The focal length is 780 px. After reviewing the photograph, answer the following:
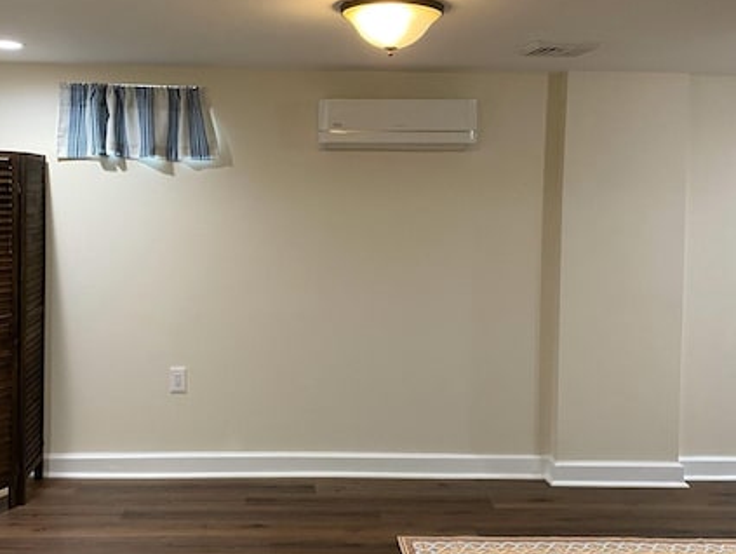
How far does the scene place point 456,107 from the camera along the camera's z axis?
408 cm

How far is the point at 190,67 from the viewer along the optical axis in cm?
395

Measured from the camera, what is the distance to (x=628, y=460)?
170 inches

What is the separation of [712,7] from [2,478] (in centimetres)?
348

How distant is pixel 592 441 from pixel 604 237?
1.08 metres

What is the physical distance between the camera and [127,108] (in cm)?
389

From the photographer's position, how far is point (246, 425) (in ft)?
13.9

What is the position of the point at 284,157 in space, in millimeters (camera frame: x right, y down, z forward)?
(-445, -635, 4095)

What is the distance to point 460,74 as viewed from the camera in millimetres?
4138

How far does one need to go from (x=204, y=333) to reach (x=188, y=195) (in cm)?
74

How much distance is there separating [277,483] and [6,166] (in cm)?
210

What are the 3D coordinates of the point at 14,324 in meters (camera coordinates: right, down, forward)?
(-1.64, 0.22, 3.50)

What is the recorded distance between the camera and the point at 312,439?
4.28 meters

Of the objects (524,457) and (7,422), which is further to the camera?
(524,457)

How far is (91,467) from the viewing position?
4.10m

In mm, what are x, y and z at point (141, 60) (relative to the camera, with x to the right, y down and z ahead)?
(-1124, -1077, 3751)

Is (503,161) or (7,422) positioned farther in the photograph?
(503,161)

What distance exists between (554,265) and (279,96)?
171 centimetres

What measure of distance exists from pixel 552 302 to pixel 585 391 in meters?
0.50

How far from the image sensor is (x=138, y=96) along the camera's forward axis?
3.90 m
